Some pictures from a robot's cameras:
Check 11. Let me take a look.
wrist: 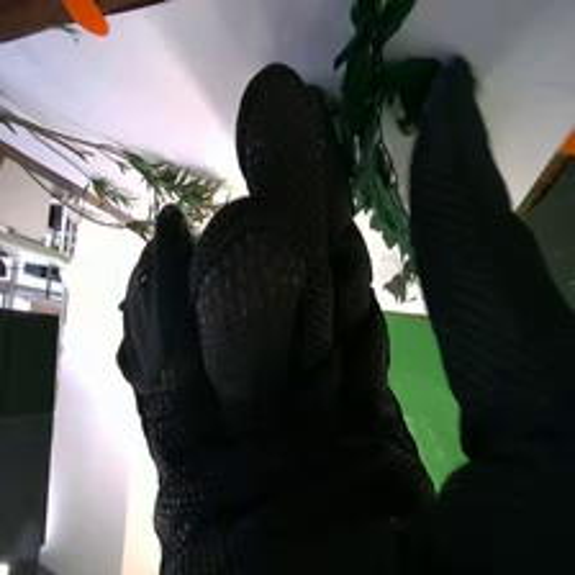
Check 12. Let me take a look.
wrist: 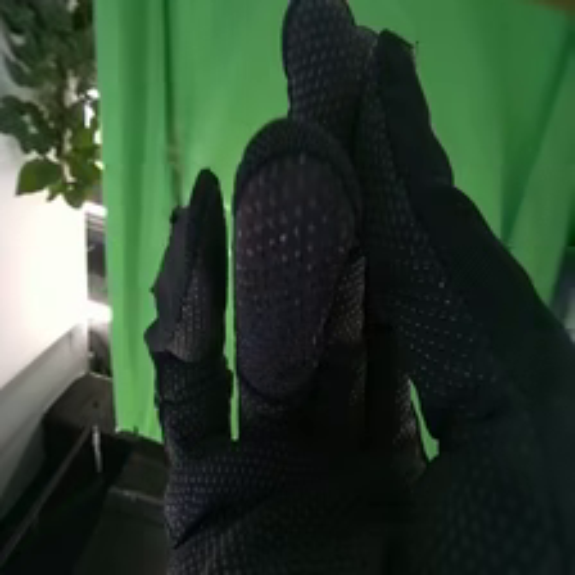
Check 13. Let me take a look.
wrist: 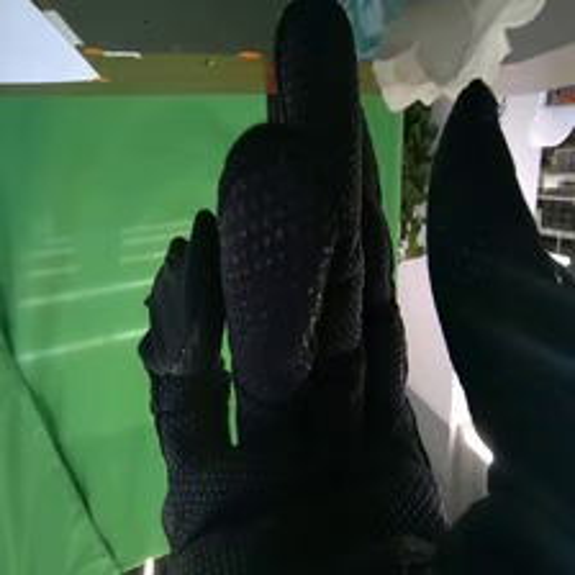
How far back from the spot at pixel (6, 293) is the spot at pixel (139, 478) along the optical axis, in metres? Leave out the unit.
0.26
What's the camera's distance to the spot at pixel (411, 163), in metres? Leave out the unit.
2.70
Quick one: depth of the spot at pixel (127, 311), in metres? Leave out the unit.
1.14
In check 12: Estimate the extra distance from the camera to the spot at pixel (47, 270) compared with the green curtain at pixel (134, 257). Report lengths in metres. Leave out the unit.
1.52
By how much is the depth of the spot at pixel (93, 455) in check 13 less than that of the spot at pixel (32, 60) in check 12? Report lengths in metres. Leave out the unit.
1.03
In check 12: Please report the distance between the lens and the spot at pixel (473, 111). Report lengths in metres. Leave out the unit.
1.02
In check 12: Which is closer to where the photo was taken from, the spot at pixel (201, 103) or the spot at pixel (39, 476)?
spot at pixel (201, 103)
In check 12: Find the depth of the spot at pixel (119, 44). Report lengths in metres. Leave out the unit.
1.05
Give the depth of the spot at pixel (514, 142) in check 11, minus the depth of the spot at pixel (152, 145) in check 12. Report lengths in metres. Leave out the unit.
-1.02
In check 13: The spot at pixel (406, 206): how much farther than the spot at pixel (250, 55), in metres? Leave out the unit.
2.58
